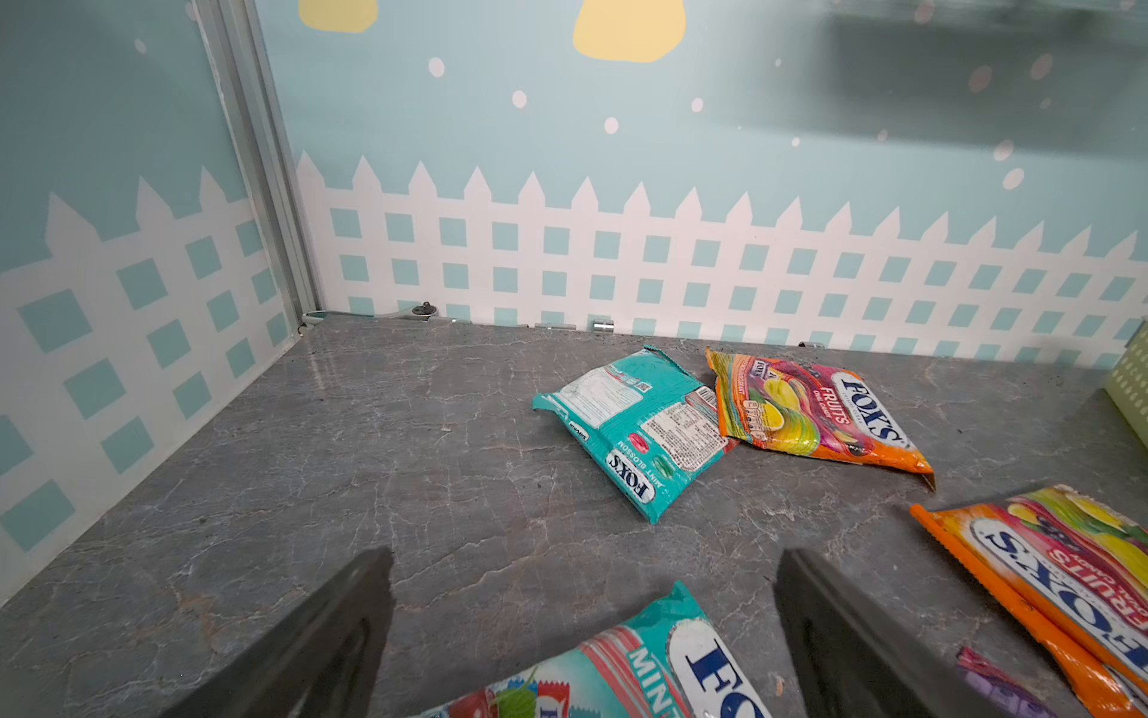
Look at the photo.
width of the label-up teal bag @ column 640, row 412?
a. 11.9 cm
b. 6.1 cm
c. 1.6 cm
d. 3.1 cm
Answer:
a.
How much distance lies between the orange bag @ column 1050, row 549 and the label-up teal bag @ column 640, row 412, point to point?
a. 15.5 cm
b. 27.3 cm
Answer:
b.
